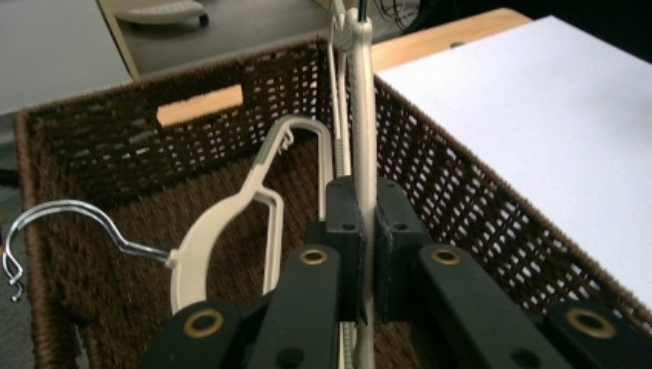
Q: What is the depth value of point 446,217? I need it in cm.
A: 28.2 cm
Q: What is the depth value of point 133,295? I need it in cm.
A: 27.4 cm
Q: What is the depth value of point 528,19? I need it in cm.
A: 72.2 cm
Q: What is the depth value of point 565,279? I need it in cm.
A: 20.5 cm
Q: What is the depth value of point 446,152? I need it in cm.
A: 25.2 cm
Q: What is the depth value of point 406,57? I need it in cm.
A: 58.3 cm
